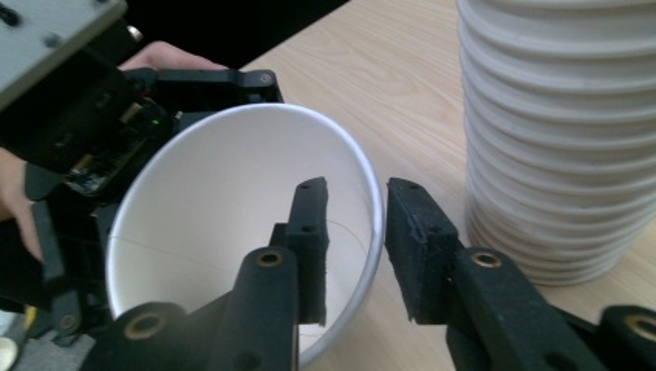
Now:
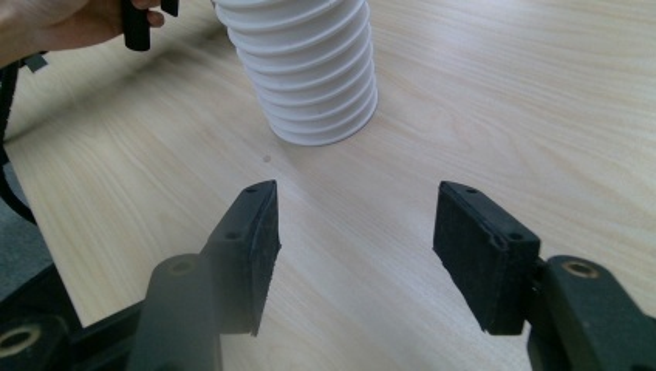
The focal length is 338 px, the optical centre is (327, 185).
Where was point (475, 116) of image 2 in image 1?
out of view
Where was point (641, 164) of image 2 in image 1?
out of view
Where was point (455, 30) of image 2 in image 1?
out of view
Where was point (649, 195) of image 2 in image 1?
out of view
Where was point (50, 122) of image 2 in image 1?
hidden
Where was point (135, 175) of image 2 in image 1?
hidden
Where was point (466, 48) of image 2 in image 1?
out of view
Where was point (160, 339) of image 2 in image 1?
on the gripper
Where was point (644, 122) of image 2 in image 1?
out of view
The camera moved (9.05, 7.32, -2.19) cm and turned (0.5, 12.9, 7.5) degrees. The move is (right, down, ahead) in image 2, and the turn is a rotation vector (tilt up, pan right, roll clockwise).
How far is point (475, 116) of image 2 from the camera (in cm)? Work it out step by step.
Same point in image 1: out of view, so can't triangulate
Depth ~ 22.5 cm
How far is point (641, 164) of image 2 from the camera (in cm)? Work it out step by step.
Same point in image 1: out of view, so can't triangulate
Depth ~ 18.2 cm
